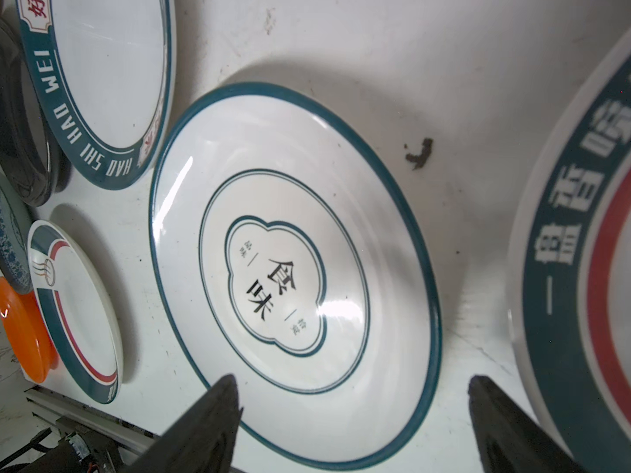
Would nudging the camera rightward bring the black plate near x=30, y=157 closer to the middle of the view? No
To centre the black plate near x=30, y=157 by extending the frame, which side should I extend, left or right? Left
